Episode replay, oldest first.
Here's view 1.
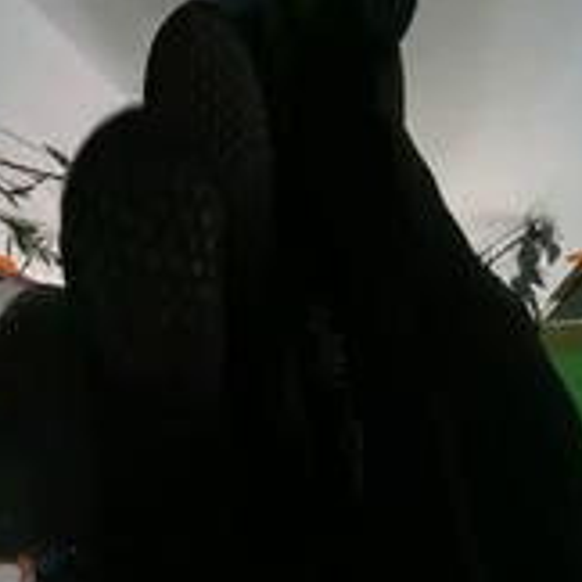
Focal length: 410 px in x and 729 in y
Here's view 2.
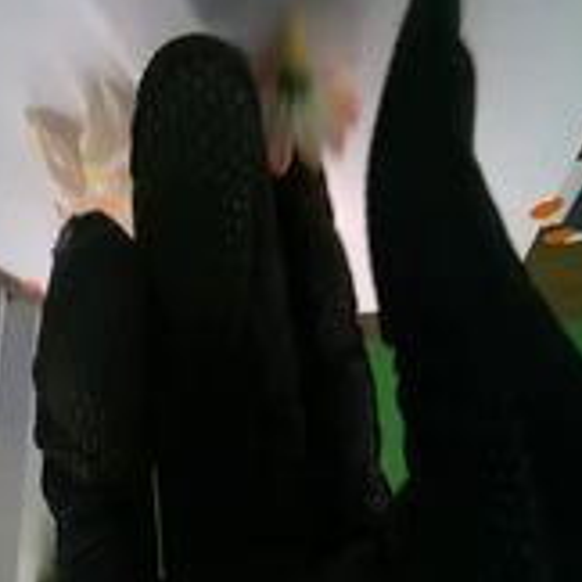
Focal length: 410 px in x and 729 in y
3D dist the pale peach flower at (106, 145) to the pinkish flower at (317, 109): 7.2 centimeters
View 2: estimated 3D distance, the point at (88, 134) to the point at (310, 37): 7.4 centimeters
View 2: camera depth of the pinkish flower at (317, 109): 14.5 centimeters
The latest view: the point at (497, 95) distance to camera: 14.3 centimeters
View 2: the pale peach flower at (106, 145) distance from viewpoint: 13.0 centimeters
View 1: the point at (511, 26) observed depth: 11.5 centimeters
